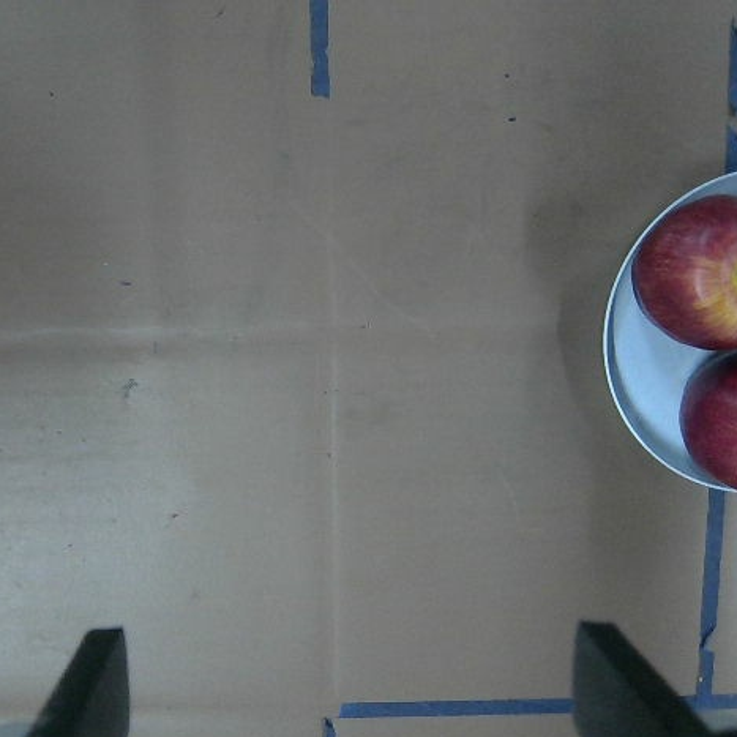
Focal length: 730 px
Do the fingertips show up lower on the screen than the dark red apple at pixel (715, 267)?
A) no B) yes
B
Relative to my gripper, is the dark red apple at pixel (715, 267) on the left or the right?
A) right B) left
A
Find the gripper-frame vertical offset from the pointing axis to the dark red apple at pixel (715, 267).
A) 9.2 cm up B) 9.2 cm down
A
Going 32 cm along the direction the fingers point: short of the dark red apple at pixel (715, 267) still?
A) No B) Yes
A
